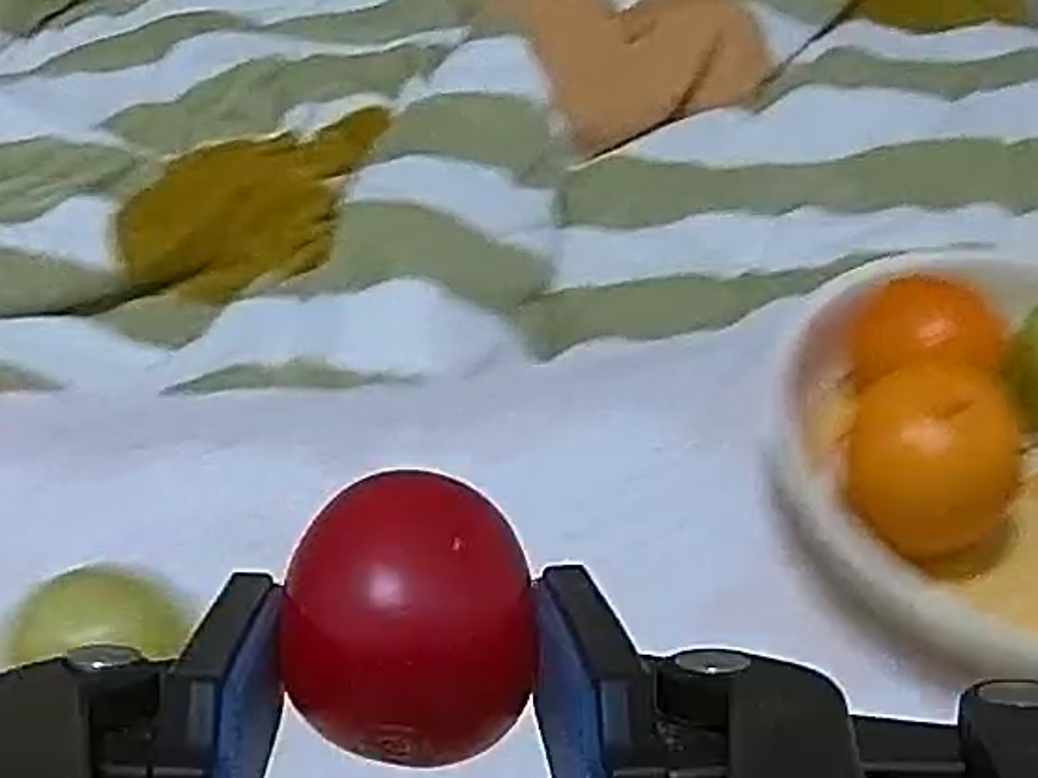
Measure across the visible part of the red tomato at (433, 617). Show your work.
Actual span: about 2.6 cm
Edge pixels: (283, 617), (532, 617)
Span in pixels = 532 - 283 = 249 px
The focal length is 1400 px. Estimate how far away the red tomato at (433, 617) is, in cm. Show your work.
Distance from the camera = focal length * actual span / span in pixels = 1400 * 2.6 / 249 = 14.6 cm
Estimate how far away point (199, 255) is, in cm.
84.0
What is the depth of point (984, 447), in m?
0.39
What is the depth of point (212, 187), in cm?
87.9
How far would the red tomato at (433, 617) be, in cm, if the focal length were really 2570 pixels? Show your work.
Distance from the camera = focal length * actual span / span in pixels = 2570 * 2.6 / 249 = 26.8 cm
